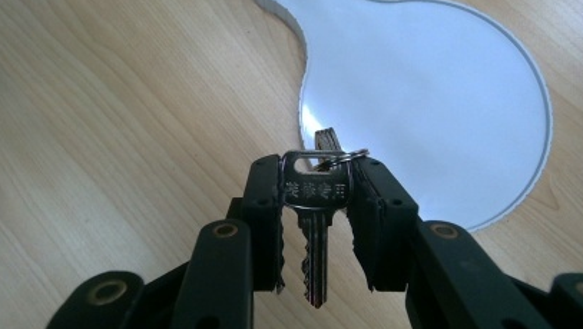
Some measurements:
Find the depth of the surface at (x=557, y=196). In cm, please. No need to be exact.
21 cm.

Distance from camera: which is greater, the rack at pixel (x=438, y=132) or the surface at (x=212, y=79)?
I can't see the rack here.

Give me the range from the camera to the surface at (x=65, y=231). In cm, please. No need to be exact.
22 cm.

